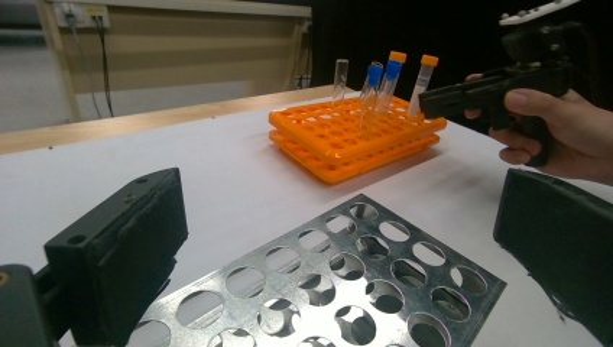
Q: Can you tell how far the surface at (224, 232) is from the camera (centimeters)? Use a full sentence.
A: The range from the camera to the surface at (224, 232) is 27.7 centimeters.
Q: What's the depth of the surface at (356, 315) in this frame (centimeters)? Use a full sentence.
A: The surface at (356, 315) is at a depth of 14.0 centimeters.
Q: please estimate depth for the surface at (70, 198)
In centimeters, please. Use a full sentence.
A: Measured from the camera, the surface at (70, 198) is 28.4 centimeters away.
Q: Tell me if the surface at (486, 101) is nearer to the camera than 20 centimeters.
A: No
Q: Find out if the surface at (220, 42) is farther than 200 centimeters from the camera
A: No
